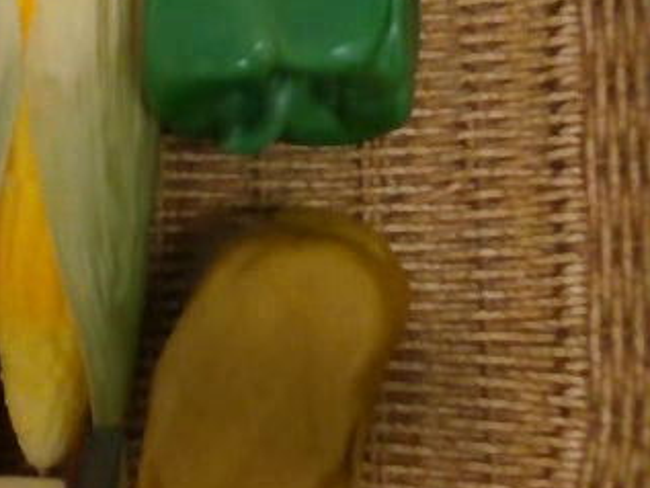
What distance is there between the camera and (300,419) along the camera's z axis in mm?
280

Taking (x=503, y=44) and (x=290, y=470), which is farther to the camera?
(x=503, y=44)

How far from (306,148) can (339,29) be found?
0.200 feet

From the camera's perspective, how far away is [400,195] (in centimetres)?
33.4

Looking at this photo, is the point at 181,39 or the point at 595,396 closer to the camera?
the point at 181,39

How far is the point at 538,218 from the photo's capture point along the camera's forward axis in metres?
0.331

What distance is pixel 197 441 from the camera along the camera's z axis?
0.281m

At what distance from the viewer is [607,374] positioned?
32.2 cm

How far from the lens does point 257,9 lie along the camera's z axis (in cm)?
28.2

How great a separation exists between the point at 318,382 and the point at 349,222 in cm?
4.2

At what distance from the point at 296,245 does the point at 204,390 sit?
40mm

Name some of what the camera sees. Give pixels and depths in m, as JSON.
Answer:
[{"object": "corn cob", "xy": [48, 132], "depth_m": 0.294}, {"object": "basket", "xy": [564, 236], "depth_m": 0.328}, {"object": "brown fruit", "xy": [263, 398], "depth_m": 0.281}]

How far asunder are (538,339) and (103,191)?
4.63 inches

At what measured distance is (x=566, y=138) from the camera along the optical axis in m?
0.332

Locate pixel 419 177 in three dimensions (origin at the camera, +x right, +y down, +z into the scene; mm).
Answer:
(25, -18, 335)

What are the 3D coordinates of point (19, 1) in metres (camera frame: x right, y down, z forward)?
(-0.073, -0.059, 0.297)

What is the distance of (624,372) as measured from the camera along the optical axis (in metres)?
0.321
